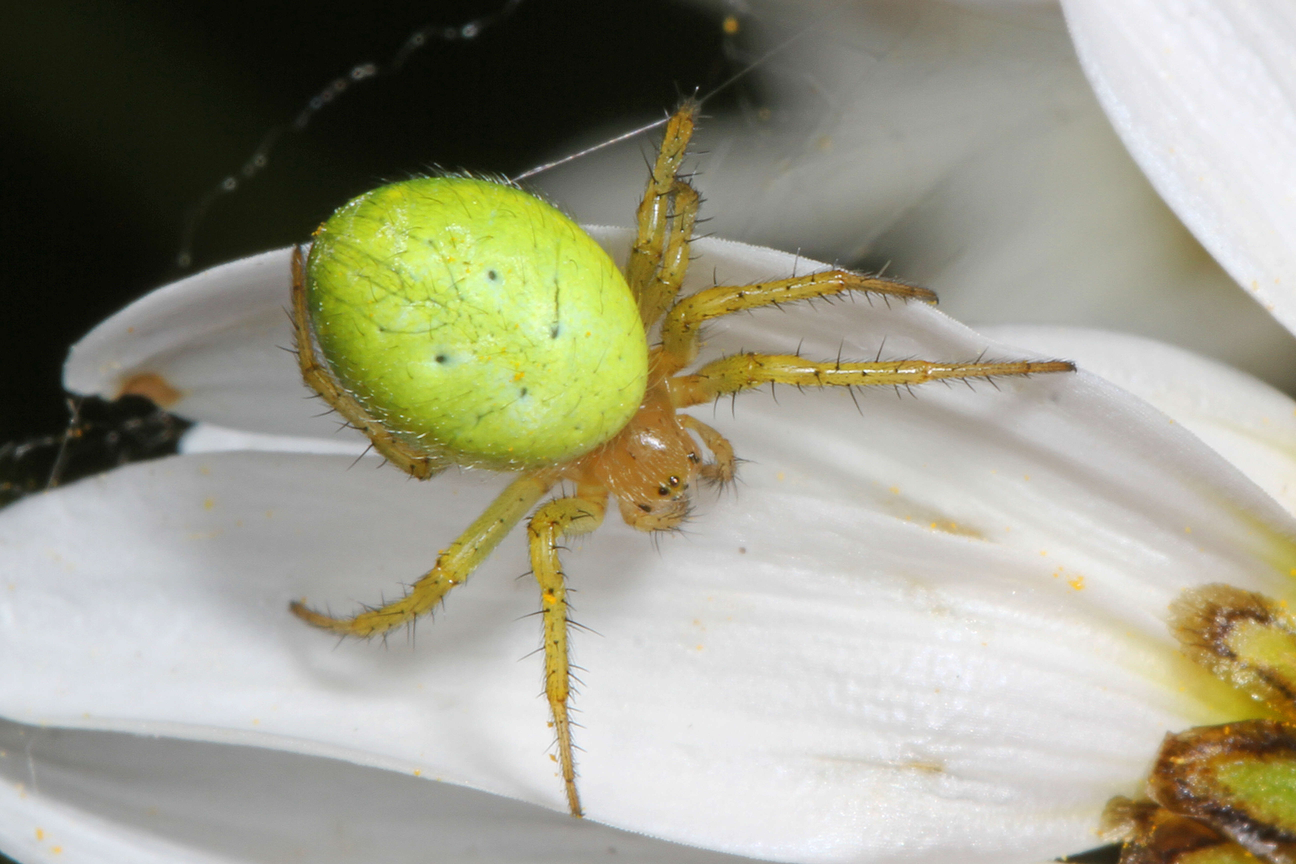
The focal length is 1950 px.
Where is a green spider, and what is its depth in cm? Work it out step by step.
Location: (544, 367)
Edge pixels: (298, 354), (1069, 367)
Size in pixels = √((1069 - 298)² + (367 - 354)²) = 771 px
Actual size ≈ 1.3 cm
Distance = focal length × actual size / size in pixels = 1950 × 1.3 / 771 = 3.3 cm
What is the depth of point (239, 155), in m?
0.039
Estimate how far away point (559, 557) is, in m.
0.033
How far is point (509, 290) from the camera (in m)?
0.031
